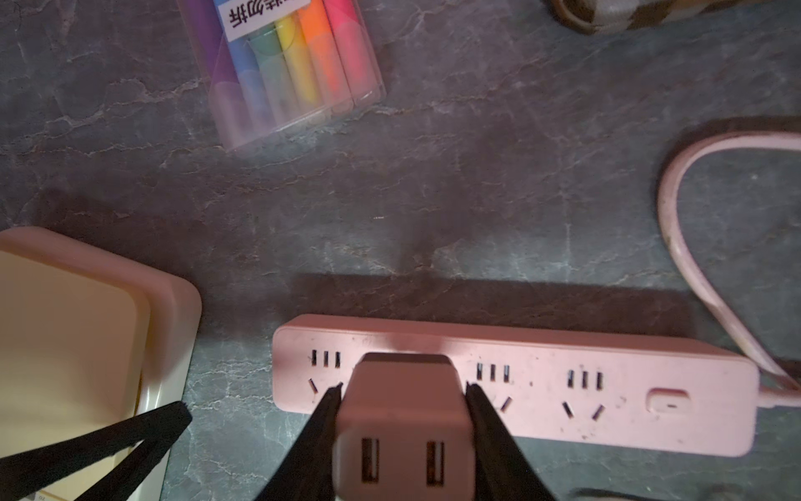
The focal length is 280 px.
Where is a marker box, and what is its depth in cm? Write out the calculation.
Position in the image: (285, 56)
Endpoints: (203, 78), (365, 28)
Apparent size = √((365 - 203)² + (78 - 28)²) = 170 px
True size ≈ 9.6 cm
Distance = focal length × true size / apparent size = 280 × 9.6 / 170 = 15.8 cm
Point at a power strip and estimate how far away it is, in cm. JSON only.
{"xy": [646, 392], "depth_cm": 13.0}
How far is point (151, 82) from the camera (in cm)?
17.9
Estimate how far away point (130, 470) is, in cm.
12.3
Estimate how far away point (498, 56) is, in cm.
15.6
